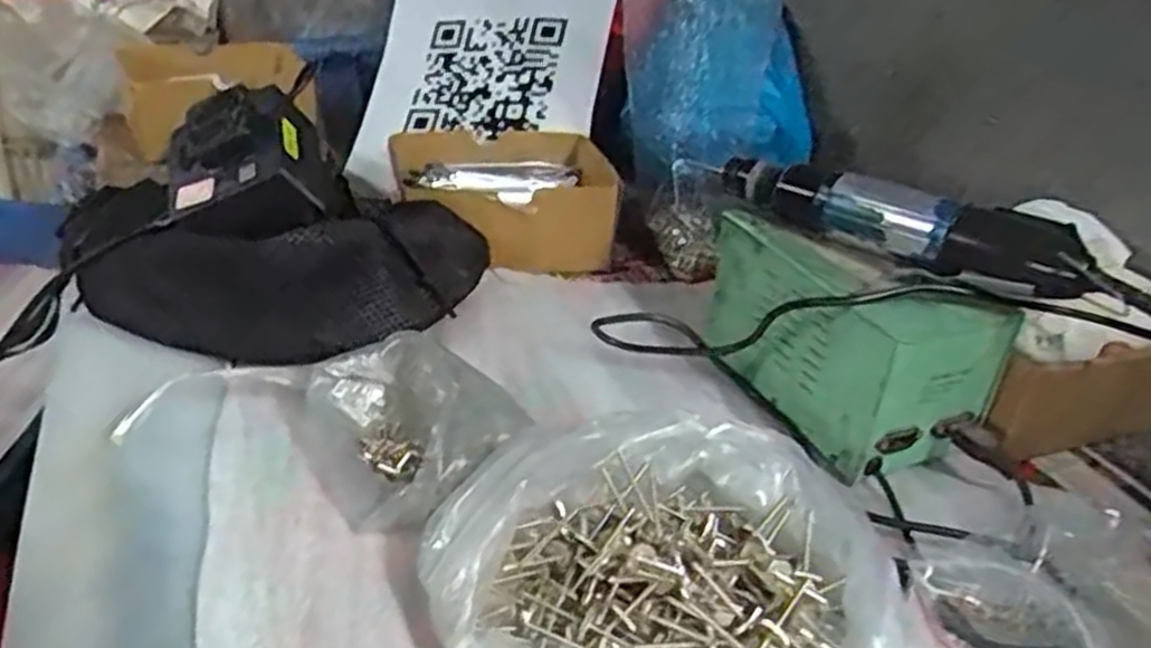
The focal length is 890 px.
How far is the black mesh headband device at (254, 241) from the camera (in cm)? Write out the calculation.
Edge pixels: (59, 249), (489, 249)
Real size across the view ≈ 27.3 cm
Size in pixels = 489 - 59 = 430 px
Depth = focal length × real size / size in pixels = 890 × 27.3 / 430 = 56.5 cm
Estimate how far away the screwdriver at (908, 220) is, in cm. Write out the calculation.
Edge pixels: (722, 178), (1093, 267)
Real size across the view ≈ 21.7 cm
Size in pixels = √((1093 - 722)² + (267 - 178)²) = 382 px
Depth = focal length × real size / size in pixels = 890 × 21.7 / 382 = 50.6 cm
